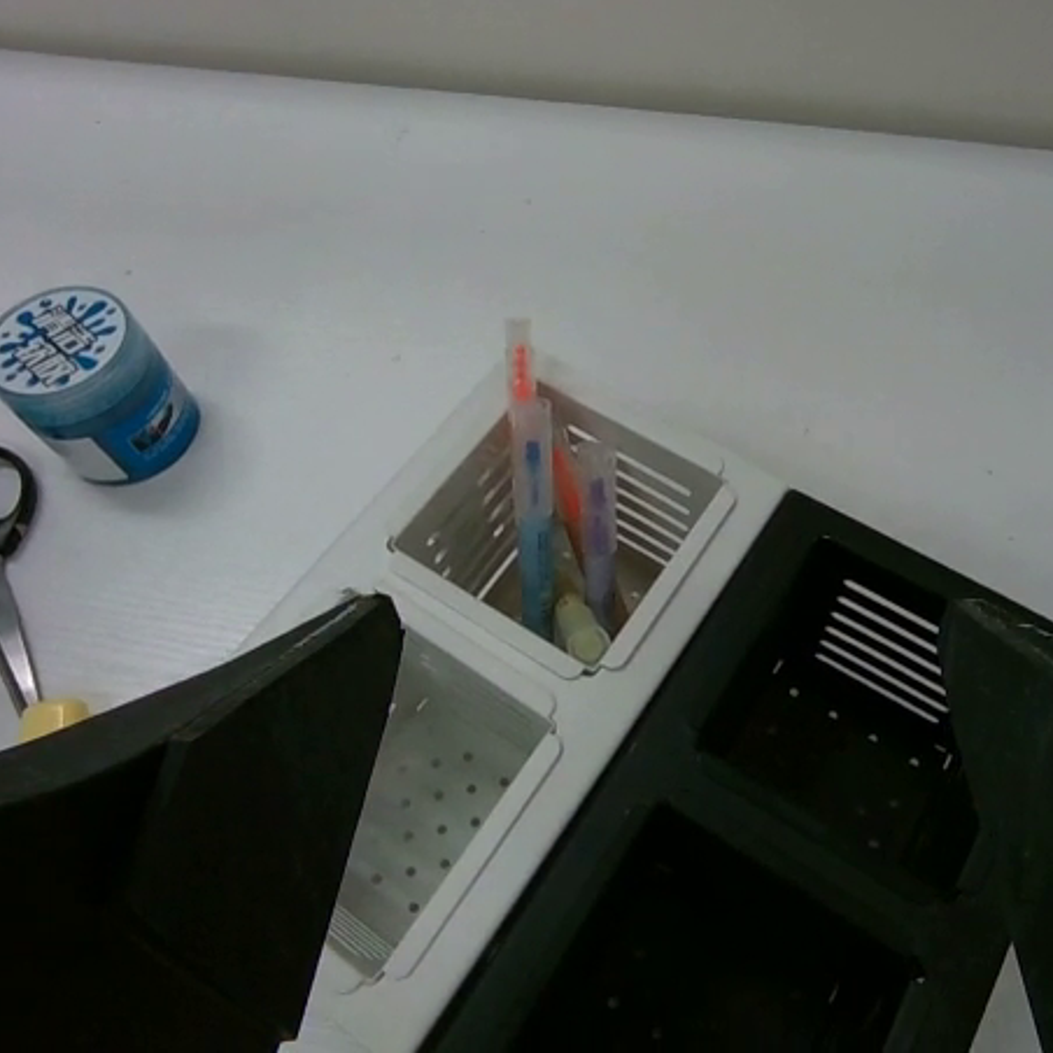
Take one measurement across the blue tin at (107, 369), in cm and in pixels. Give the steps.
Actual size ≈ 6.1 cm
Edges: (41, 436), (143, 334)
Apparent size = √((143 − 41)² + (436 − 334)²) = 144 px
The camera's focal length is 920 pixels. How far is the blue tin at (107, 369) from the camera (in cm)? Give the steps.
Distance from the camera = focal length × actual size ÷ apparent size = 920 × 6.1 ÷ 144 = 39.0 cm
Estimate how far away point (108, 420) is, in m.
0.400
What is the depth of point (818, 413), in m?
0.459
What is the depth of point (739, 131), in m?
0.567
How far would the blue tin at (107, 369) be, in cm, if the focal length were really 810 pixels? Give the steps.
Distance from the camera = focal length × actual size ÷ apparent size = 810 × 6.1 ÷ 144 = 34.3 cm
